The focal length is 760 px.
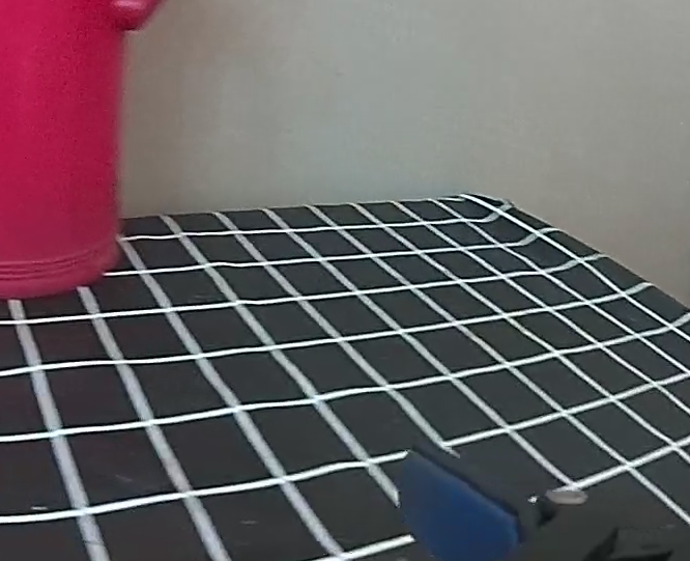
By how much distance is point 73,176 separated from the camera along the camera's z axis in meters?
0.378

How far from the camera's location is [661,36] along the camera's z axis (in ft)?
2.494

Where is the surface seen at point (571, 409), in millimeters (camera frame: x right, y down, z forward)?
(115, 62, 371)

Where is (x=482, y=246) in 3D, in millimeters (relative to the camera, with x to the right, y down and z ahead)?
(102, -24, 562)

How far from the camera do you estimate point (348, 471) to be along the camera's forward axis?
0.300 metres

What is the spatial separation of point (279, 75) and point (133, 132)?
116 millimetres

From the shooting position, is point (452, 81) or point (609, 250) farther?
point (609, 250)

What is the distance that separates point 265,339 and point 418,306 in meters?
0.108

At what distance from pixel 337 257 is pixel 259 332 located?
0.399ft

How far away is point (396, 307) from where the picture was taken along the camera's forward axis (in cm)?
44.4

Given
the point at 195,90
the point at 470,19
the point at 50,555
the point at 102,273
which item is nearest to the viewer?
the point at 50,555

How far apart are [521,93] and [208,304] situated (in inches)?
15.74

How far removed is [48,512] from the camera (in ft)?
0.794

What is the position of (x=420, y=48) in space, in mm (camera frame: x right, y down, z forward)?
(66, -183, 600)

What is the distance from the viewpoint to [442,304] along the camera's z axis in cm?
45.9

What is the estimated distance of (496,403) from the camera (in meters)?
0.366

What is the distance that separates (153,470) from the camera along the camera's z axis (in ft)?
0.909

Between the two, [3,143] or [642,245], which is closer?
[3,143]

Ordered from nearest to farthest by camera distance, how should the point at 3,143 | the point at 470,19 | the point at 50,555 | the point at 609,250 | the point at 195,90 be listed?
the point at 50,555 < the point at 3,143 < the point at 195,90 < the point at 470,19 < the point at 609,250

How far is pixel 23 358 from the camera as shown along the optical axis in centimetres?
32.6

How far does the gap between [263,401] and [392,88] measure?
343 millimetres

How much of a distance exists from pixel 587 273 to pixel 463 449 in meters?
0.256

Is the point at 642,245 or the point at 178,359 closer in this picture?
the point at 178,359
